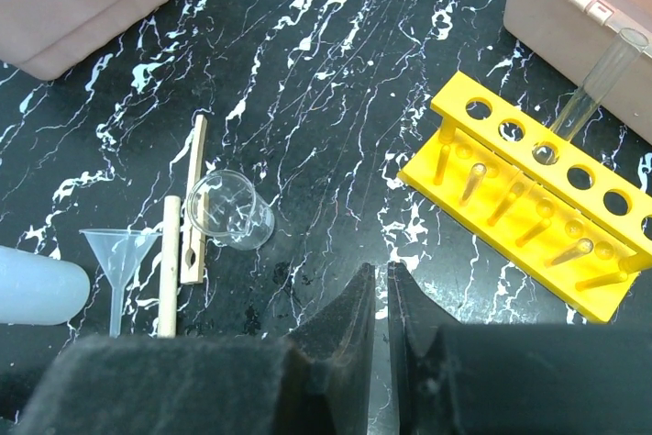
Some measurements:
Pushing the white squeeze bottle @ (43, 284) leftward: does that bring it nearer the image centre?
no
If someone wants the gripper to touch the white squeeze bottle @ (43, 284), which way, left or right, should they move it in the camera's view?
left
